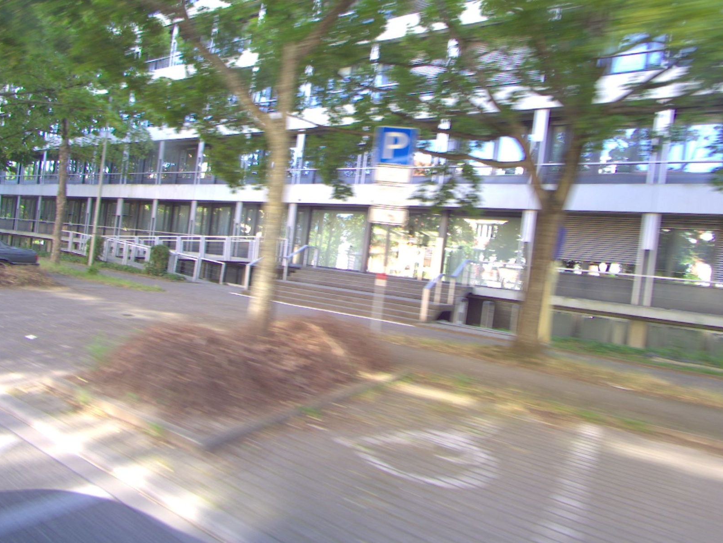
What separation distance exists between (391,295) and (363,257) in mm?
4790

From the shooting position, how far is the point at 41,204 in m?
36.0

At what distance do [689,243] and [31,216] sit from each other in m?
47.1

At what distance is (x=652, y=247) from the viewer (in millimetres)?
14208

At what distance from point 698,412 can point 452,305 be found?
30.6 ft

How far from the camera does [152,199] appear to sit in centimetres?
2802

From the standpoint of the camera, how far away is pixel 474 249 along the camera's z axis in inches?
745

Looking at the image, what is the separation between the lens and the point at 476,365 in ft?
24.6

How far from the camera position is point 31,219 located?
1546 inches

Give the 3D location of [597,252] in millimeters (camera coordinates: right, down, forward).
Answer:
(8470, -652, 16038)

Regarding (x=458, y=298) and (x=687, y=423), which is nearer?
(x=687, y=423)

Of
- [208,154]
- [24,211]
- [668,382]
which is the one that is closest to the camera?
[668,382]

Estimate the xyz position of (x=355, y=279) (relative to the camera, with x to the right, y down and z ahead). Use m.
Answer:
(-0.26, 0.34, 18.30)

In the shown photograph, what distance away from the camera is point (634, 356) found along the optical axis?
10.5 meters

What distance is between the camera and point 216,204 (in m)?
26.6

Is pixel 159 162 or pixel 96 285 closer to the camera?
pixel 96 285

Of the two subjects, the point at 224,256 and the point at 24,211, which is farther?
the point at 24,211

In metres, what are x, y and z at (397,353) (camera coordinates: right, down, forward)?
(0.65, 1.42, 7.97)

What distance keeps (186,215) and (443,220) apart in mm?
18818

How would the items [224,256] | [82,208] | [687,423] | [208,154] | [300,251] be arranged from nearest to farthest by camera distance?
[687,423] → [208,154] → [300,251] → [224,256] → [82,208]

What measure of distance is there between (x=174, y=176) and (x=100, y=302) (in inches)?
796

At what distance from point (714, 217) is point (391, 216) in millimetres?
13047

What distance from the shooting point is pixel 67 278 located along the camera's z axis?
1545 centimetres
